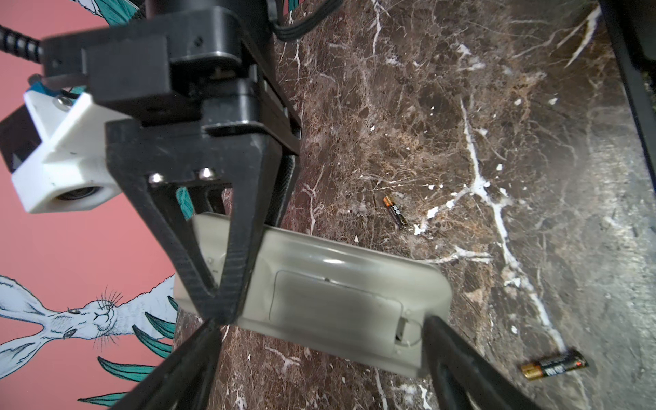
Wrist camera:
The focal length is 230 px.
**Question:** Need depth of the remote control at <337, 280> from the camera.
A) 0.054m
B) 0.189m
C) 0.101m
**Answer:** C

**Question:** How far is it from the remote control at <337, 280> over to the point at <414, 366>?
A) 0.047m
B) 0.031m
C) 0.021m
D) 0.014m
**Answer:** A

**Question:** Is the point at <410, 18> less than 0.2m away from where the picture was taken?
A) Yes
B) No
**Answer:** B

**Question:** Can you tell how far the point at <414, 366> is from the camera?
A) 0.069m
B) 0.098m
C) 0.140m
D) 0.048m
**Answer:** B

**Question:** Tell me how far into the scene the point at <459, 32> sits, measured from the camera.
A) 0.069m
B) 0.584m
C) 0.287m
D) 0.141m
**Answer:** C

